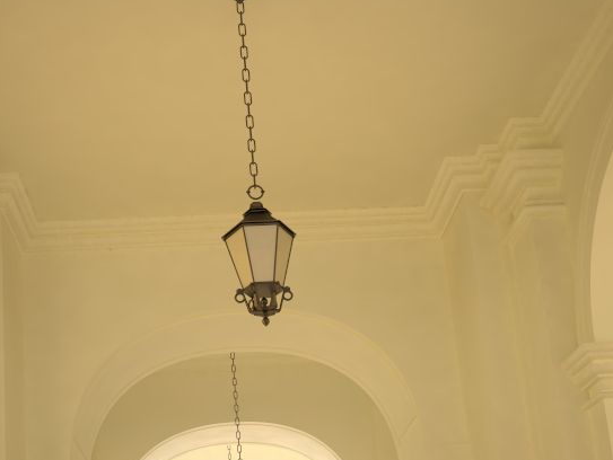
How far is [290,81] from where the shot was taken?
28.5ft

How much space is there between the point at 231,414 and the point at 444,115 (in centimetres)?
675

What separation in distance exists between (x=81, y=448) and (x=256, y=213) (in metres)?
4.73

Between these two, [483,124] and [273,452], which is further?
[273,452]

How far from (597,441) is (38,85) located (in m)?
5.45

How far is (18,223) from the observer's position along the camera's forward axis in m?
9.98

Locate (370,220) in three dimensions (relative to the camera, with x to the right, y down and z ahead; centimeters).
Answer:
(69, -9, 1086)

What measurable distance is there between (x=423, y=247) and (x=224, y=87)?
3.27 m

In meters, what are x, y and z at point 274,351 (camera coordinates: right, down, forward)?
(-0.37, 1.41, 11.68)

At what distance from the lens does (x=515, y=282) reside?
9.49m

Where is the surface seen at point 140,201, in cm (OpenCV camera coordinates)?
(-167, -27, 1027)

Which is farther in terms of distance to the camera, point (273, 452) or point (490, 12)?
point (273, 452)

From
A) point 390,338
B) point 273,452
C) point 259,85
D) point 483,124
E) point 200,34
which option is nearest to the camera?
point 200,34

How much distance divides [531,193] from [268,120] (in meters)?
2.47

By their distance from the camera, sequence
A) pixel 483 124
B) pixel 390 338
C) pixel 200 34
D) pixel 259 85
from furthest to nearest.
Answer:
pixel 390 338, pixel 483 124, pixel 259 85, pixel 200 34

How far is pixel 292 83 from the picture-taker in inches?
344

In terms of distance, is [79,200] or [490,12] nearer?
[490,12]

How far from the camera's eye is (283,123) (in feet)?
30.3

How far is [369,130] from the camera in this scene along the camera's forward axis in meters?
9.47

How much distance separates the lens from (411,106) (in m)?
9.19

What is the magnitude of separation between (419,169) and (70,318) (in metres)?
3.85

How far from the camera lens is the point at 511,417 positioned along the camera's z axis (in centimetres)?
910

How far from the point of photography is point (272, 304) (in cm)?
656
